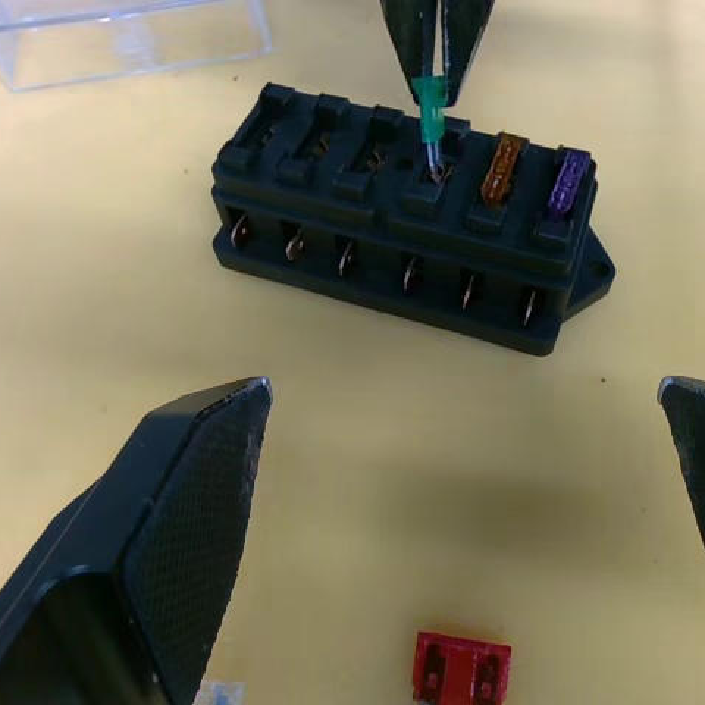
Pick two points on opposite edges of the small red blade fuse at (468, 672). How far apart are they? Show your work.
Actual size: about 1.7 cm
Edges: (415, 666), (507, 677)
Size in the image = sqrt((507 - 415)^2 + (677 - 666)^2) = 93 px
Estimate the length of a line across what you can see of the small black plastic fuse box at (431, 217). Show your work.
Actual size: about 10.1 cm
Edges: (217, 159), (612, 267)
Size in the image = sqrt((612 - 217)^2 + (267 - 159)^2) = 409 px
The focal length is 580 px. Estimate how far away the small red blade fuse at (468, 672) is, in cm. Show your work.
Distance from the camera = focal length * actual size / size in the image = 580 * 1.7 / 93 = 10.6 cm
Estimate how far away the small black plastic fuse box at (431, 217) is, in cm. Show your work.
Distance from the camera = focal length * actual size / size in the image = 580 * 10.1 / 409 = 14.3 cm
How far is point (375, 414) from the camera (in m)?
0.14
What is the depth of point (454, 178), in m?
0.14
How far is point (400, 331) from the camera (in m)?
0.15
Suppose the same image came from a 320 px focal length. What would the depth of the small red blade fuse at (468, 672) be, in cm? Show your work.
Distance from the camera = focal length * actual size / size in the image = 320 * 1.7 / 93 = 5.8 cm
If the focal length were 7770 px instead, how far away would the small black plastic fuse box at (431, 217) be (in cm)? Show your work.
Distance from the camera = focal length * actual size / size in the image = 7770 * 10.1 / 409 = 191.9 cm
